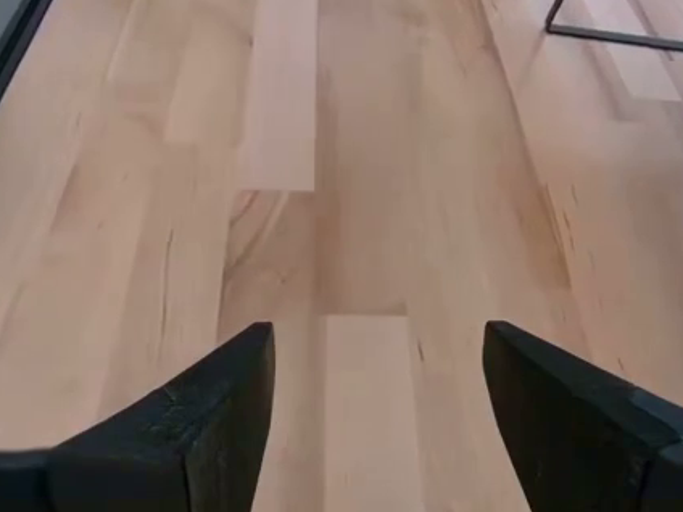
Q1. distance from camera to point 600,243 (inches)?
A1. approx. 11.9 in

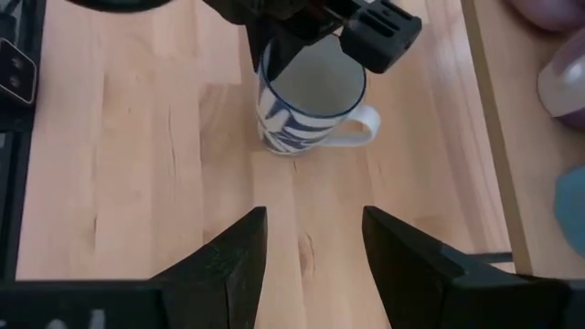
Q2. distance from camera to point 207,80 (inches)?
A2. approx. 12.7 in

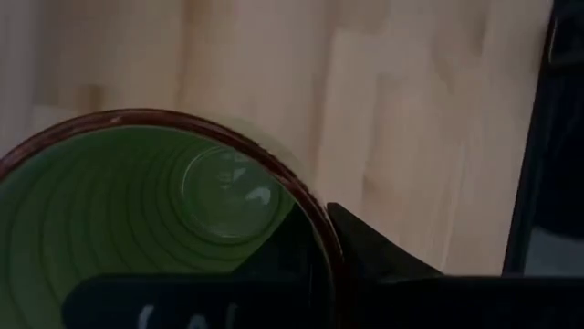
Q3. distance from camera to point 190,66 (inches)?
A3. approx. 10.4 in

